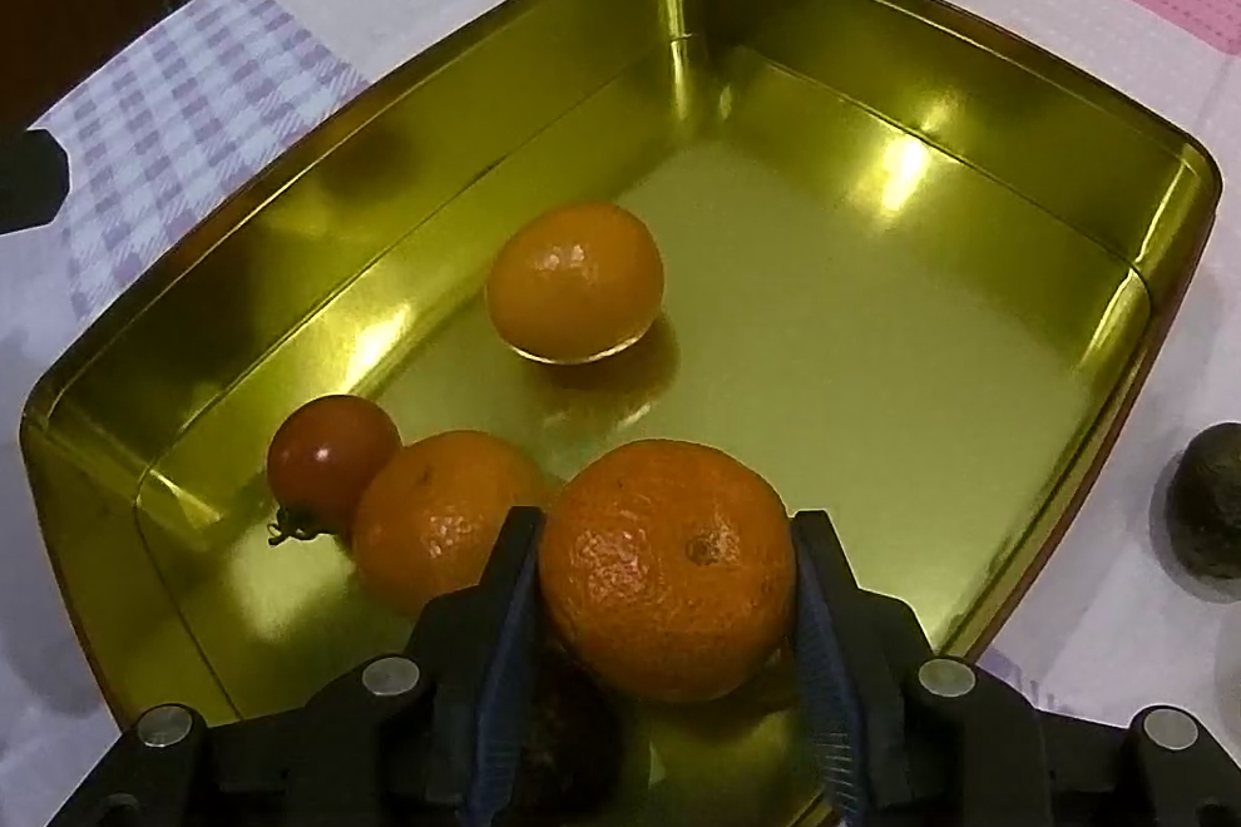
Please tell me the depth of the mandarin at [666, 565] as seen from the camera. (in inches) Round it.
Roughly 4 in
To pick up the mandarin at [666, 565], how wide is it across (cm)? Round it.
Roughly 4 cm
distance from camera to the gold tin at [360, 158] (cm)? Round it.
Roughly 18 cm
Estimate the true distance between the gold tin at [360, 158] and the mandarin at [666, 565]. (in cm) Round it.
Roughly 14 cm
